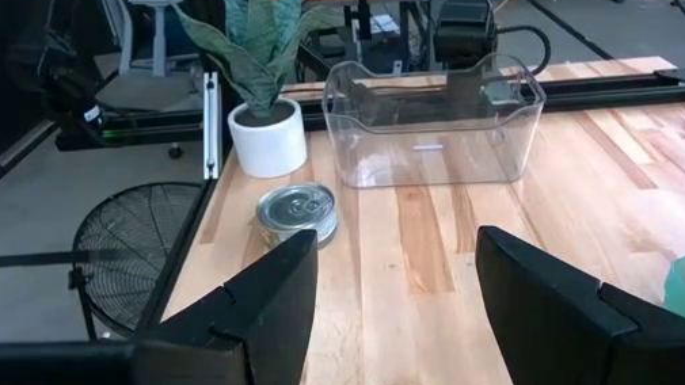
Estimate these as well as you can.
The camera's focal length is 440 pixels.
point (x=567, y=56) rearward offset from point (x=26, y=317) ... 49.7 inches
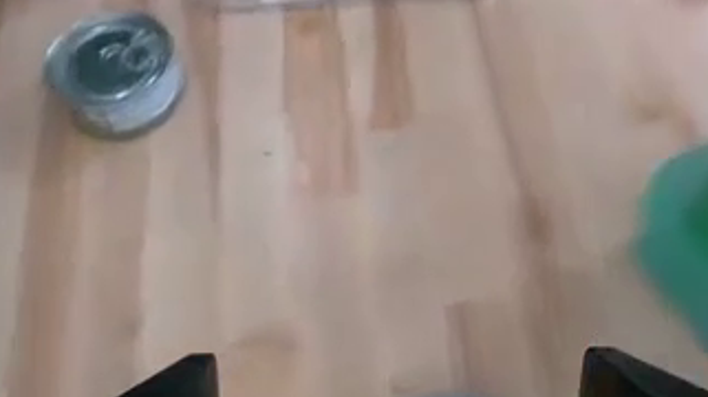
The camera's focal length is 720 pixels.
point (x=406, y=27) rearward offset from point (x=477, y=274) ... 4.1 inches
